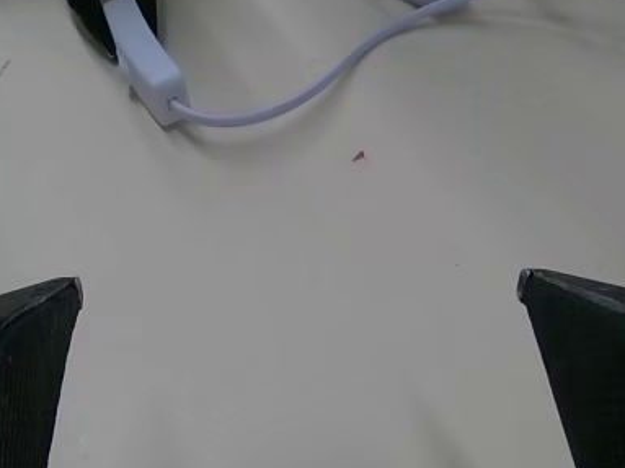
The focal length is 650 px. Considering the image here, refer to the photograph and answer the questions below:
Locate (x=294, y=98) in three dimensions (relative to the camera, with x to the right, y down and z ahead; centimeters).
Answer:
(-0.8, -5.6, 27.0)

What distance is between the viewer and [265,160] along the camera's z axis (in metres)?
0.252

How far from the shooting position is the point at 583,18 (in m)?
0.325

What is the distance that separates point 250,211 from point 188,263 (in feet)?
0.104

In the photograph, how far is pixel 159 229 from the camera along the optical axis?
229 mm

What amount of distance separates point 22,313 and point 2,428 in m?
0.015

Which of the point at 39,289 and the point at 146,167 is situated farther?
the point at 146,167

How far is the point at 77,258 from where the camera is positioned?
0.219 metres

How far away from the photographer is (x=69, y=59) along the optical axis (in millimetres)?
269

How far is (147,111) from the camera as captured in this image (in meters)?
0.258

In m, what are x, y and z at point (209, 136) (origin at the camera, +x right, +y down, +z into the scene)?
(-0.041, -0.039, 0.255)

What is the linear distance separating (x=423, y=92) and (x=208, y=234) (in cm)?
11.8

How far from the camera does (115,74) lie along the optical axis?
0.267m

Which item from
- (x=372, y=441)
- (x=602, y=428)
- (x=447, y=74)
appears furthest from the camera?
(x=447, y=74)

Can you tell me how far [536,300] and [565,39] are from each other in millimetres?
249

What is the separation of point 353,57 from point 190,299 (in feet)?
0.450

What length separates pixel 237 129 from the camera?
10.20 inches

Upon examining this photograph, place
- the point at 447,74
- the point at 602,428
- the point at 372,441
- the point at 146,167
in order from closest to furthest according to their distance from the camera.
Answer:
the point at 602,428, the point at 372,441, the point at 146,167, the point at 447,74

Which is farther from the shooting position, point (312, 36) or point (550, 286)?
point (312, 36)

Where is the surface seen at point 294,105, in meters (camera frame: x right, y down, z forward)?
(-0.008, -0.053, 0.269)

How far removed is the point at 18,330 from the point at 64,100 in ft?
0.675

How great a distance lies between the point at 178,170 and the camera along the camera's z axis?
0.244m

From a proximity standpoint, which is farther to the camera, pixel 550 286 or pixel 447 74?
pixel 447 74
